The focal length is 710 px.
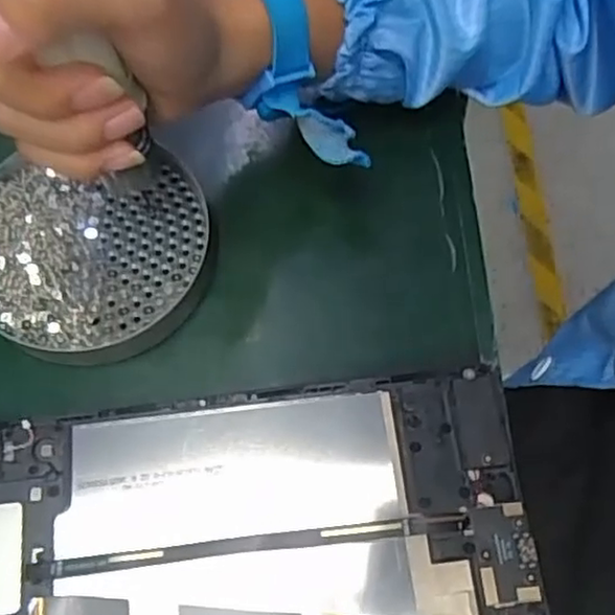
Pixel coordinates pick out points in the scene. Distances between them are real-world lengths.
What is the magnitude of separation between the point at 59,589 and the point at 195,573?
2.01 inches

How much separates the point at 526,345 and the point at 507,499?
92.2 cm

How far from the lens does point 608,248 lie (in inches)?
47.86

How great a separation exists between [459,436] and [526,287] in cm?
95.8

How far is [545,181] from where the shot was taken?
1227 mm

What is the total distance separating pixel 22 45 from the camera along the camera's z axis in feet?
0.683

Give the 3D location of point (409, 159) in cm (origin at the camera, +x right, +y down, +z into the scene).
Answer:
(5.1, -7.4, 36.3)

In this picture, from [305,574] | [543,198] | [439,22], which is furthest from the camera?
[543,198]

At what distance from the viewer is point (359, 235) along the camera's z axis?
34.6cm

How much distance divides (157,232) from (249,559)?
15.8cm

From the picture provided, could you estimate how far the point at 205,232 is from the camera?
335 mm

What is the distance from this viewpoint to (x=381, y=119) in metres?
0.367

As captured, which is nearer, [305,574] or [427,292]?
[305,574]

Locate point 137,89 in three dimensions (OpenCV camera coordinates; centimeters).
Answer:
(-6.2, -7.9, 26.7)

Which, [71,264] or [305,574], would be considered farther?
[71,264]

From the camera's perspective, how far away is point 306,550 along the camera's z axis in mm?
260

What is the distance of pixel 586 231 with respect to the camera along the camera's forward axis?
4.023 ft

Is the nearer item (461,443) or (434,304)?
(461,443)

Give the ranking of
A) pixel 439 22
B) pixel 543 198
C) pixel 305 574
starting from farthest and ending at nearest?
1. pixel 543 198
2. pixel 439 22
3. pixel 305 574

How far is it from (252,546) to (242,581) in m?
0.013

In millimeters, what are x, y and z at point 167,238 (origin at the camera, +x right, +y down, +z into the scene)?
(-66, -31, 335)

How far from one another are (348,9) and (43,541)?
24.6 cm

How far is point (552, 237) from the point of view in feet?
4.029
